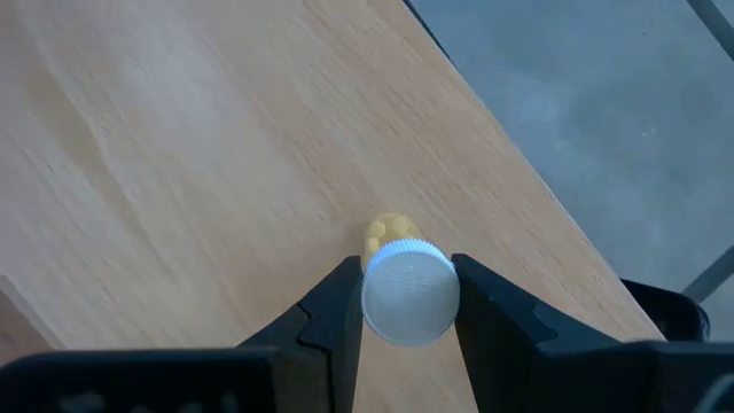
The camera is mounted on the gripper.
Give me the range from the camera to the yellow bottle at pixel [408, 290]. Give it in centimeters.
9.2

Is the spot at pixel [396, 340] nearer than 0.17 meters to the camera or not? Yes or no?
yes

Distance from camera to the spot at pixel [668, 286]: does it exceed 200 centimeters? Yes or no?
no

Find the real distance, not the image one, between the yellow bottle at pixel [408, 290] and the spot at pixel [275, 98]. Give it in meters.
0.106

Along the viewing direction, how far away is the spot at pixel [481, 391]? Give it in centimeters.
8.1

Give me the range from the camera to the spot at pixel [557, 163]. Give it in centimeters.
118.1

